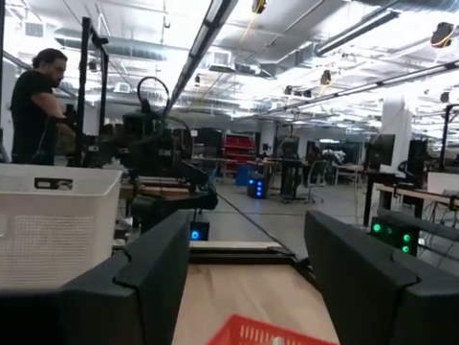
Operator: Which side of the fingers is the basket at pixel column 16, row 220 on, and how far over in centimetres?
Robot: The left-right offset of the basket at pixel column 16, row 220 with respect to the end effector is 24.4 cm left.
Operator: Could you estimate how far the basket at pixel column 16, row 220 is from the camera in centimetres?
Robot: The basket at pixel column 16, row 220 is at a depth of 34.9 cm.
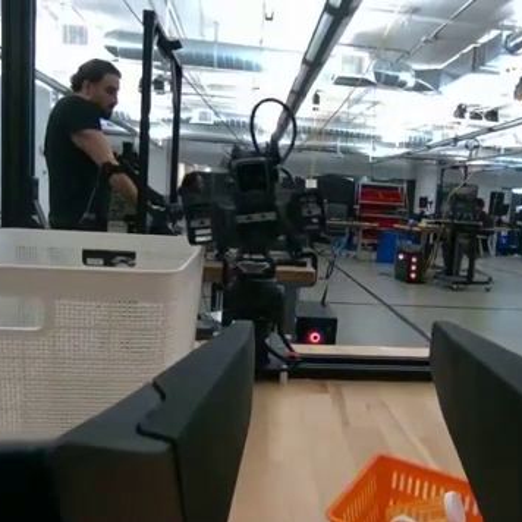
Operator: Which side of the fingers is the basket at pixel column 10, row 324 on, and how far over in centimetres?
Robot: The left-right offset of the basket at pixel column 10, row 324 with respect to the end effector is 24.6 cm left.
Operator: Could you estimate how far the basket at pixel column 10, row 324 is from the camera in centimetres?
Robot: The basket at pixel column 10, row 324 is at a depth of 37.8 cm.
